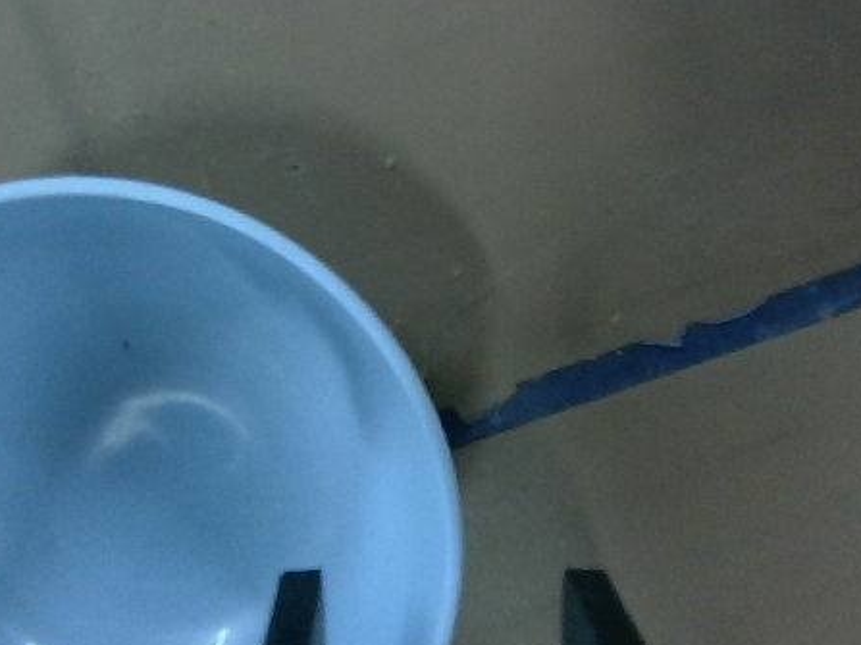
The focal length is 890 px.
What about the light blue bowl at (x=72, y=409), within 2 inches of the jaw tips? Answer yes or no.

No.

